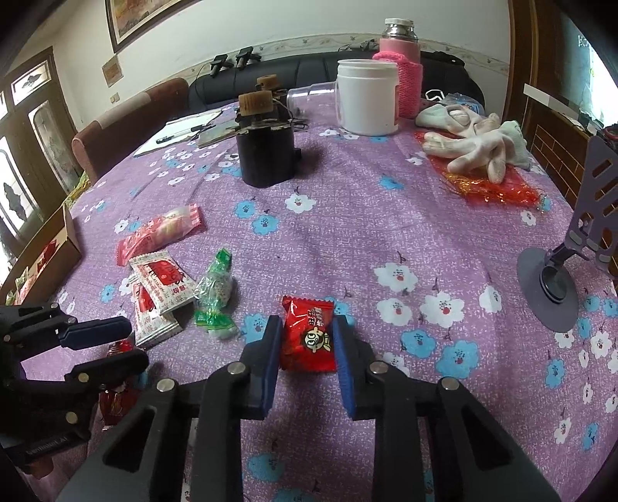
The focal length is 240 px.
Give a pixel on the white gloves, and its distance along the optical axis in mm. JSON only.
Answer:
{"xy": [471, 151], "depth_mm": 189}

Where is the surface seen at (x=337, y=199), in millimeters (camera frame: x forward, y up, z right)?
(198, 52, 25)

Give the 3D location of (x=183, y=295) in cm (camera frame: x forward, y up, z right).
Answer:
(14.4, -2.4, -8.4)

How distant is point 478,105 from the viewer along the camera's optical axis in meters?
0.64

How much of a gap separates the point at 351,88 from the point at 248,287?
0.881 ft

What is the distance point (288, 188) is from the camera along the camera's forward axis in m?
0.21

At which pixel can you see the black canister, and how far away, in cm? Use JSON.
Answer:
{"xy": [267, 155], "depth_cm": 20.2}

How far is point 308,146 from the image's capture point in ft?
0.83

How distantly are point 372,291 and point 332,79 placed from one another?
4.283 ft

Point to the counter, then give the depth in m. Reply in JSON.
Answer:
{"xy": [386, 232], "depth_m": 0.169}

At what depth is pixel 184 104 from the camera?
51.54 inches

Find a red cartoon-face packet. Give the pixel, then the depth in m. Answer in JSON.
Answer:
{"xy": [308, 334], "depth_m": 0.113}

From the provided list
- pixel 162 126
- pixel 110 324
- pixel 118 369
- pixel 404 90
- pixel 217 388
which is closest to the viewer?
pixel 217 388

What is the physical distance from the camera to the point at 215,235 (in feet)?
0.63

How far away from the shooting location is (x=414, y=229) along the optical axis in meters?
0.15

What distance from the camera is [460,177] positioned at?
18.1 cm

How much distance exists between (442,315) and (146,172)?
1.503 ft

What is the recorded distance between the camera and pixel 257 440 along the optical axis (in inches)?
3.69

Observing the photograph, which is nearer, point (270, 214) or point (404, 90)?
point (270, 214)

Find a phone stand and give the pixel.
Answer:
[556,278]

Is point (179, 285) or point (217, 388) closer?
point (217, 388)

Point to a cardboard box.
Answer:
[58,247]

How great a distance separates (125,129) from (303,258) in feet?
5.14
